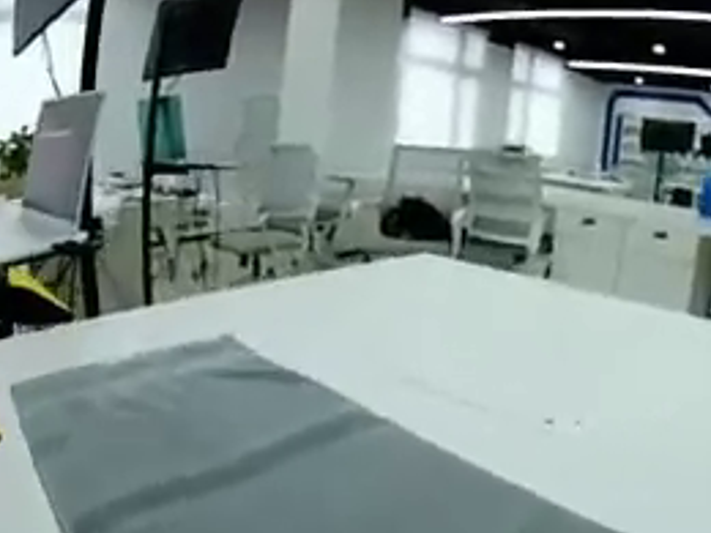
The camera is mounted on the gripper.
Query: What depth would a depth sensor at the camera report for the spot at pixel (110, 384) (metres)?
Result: Around 0.68 m.
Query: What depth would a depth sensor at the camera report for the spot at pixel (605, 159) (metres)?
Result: Around 5.67 m.
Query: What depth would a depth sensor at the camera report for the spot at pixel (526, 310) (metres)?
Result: Around 1.03 m.
